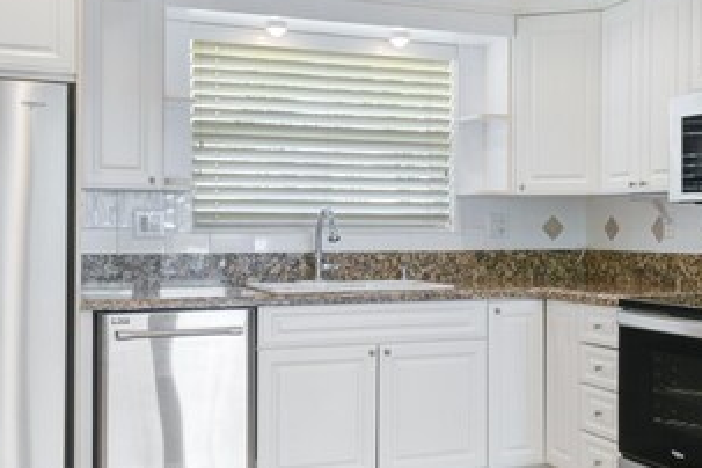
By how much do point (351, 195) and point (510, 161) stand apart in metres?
0.78

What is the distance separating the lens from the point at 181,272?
14.5 feet

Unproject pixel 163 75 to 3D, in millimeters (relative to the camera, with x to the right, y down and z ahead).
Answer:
(-755, -642, 4151)

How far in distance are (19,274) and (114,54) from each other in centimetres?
108

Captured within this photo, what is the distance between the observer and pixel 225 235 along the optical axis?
4515 millimetres

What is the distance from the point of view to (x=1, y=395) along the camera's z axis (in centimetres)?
341

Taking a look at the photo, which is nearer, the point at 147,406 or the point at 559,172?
the point at 147,406

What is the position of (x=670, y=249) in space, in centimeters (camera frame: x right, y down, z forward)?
(146, 7, 442)

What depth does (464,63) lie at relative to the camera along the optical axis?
4.90 metres

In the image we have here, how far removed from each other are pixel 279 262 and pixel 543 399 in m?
1.34

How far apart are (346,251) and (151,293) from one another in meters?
0.96

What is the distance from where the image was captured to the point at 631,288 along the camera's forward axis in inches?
176

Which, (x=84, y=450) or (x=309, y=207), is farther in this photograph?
(x=309, y=207)

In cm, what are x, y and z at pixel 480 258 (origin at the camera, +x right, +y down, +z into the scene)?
(65, 12, 491)

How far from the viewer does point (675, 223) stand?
441 centimetres

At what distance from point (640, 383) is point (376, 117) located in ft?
6.23

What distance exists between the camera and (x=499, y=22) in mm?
4614

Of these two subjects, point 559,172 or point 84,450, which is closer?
point 84,450

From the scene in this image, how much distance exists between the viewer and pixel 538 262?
16.4 feet

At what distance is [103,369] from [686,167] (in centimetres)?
234

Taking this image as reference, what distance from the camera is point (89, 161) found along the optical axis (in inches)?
159
